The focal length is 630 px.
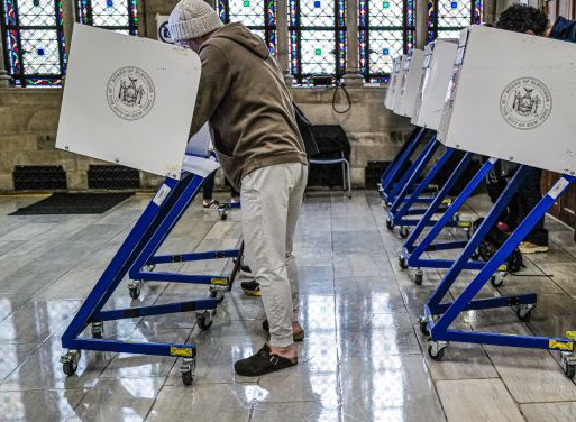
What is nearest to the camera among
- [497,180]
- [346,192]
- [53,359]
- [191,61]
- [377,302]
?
[191,61]

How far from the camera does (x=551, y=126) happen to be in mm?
2394

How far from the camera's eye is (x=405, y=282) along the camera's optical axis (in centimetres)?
371

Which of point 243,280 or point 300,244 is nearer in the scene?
point 243,280

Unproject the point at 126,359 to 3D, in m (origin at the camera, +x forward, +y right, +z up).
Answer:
(2.80, -0.70, -0.65)

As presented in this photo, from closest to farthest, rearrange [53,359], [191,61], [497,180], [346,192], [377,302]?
[191,61]
[53,359]
[377,302]
[497,180]
[346,192]

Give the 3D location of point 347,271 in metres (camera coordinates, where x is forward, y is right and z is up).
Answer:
(3.95, 0.38, -0.38)

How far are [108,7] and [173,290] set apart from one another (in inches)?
179

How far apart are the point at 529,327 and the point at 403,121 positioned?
4.17 m

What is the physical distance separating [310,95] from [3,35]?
3476mm

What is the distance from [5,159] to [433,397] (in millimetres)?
6042

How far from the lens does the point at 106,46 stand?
239 centimetres

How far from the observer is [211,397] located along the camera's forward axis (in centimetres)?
244

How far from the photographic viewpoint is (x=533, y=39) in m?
2.35

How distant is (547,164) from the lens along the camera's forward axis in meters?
2.42

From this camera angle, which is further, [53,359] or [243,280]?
[243,280]

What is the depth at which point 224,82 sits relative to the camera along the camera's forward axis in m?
2.41

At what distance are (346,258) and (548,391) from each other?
1985mm

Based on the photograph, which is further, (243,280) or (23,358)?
(243,280)

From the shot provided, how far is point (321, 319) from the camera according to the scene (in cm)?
318

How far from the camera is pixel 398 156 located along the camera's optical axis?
627 cm

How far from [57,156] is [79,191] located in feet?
1.44

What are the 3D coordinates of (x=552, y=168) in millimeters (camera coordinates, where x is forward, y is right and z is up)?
(2407, 1042, 165)
